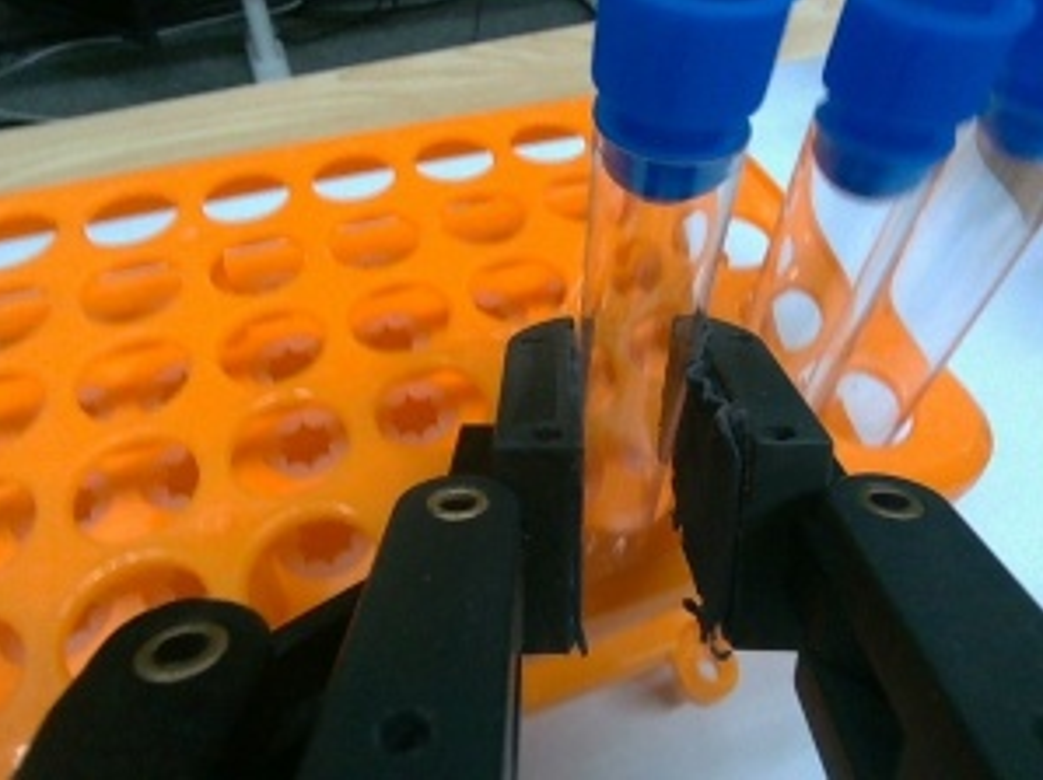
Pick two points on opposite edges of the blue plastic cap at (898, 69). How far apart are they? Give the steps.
Physical span ≈ 1.6 cm
Endpoints: (834, 35), (976, 112)
Apparent span = √((976 - 834)² + (112 - 35)²) = 162 px
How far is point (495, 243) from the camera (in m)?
0.152
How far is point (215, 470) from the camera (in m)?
0.114
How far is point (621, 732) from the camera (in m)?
0.137
